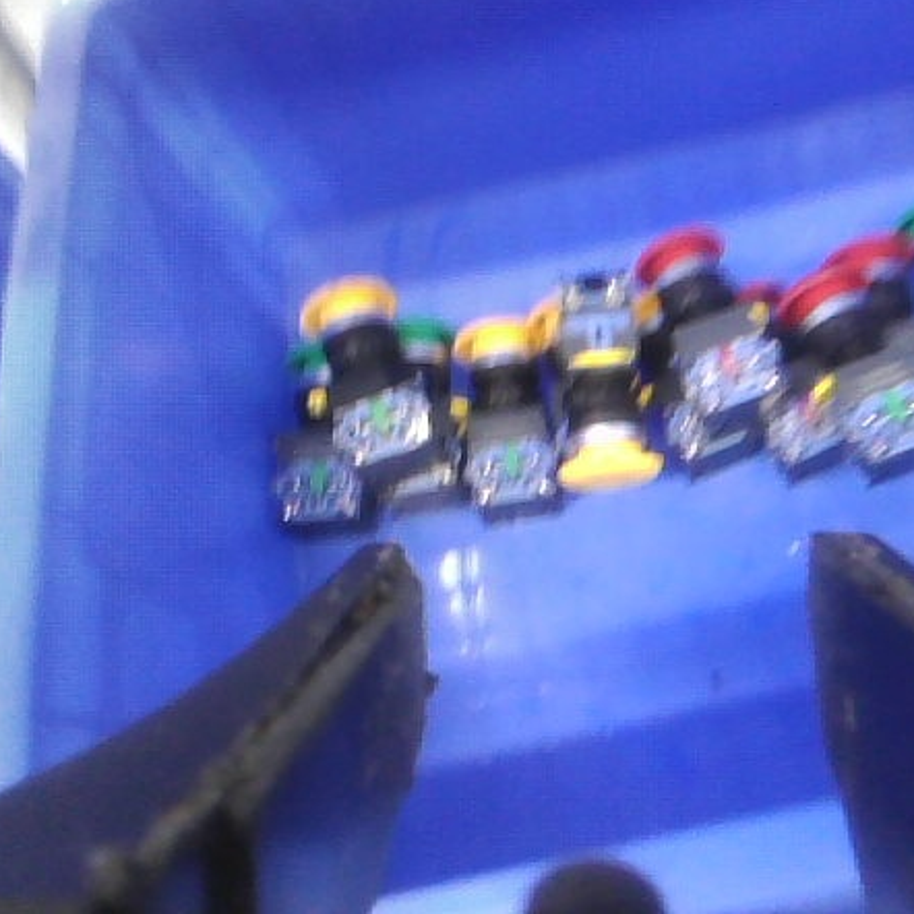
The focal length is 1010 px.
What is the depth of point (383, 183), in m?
0.46
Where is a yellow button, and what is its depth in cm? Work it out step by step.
Location: (611, 464)
Endpoints: (558, 470), (663, 461)
Span in the image = sqrt((663 - 558)^2 + (470 - 461)^2) = 105 px
Physical span: about 3.8 cm
Distance from the camera = focal length * physical span / span in the image = 1010 * 3.8 / 105 = 36.6 cm
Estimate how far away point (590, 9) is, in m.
0.40
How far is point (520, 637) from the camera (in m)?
0.39
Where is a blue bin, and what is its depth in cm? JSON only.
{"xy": [468, 112], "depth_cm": 43.2}
